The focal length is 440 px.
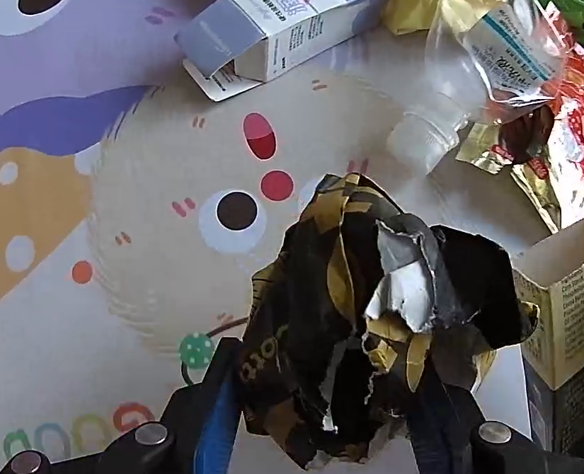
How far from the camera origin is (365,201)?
0.315ft

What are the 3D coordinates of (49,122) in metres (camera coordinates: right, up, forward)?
(-0.123, 0.058, 0.191)

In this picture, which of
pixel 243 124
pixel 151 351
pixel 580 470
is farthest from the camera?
pixel 243 124

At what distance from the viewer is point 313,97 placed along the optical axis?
20.7 cm

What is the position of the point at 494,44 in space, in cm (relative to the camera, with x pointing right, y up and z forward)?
(9.7, 9.4, 18.0)

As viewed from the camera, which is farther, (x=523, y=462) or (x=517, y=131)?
(x=517, y=131)

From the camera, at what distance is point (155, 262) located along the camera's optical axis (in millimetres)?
179

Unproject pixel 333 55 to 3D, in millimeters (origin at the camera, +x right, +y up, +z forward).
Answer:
(21, 96, 216)

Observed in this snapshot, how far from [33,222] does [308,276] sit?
0.506 feet

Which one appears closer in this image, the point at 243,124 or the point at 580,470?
the point at 580,470

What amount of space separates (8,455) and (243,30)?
21.8 cm

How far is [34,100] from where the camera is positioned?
19.3 cm

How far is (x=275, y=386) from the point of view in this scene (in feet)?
0.293

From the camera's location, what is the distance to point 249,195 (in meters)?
0.191

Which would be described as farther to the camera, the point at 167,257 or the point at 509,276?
the point at 167,257

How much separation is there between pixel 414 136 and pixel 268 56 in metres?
0.078

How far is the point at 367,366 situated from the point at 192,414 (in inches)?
1.46

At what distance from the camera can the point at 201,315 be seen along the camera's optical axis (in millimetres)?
176

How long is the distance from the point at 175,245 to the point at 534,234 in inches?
6.89

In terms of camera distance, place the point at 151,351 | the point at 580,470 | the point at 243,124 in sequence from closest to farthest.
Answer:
1. the point at 580,470
2. the point at 151,351
3. the point at 243,124

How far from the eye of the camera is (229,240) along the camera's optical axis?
0.185 meters

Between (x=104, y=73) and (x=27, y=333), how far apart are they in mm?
133

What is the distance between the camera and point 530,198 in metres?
0.190
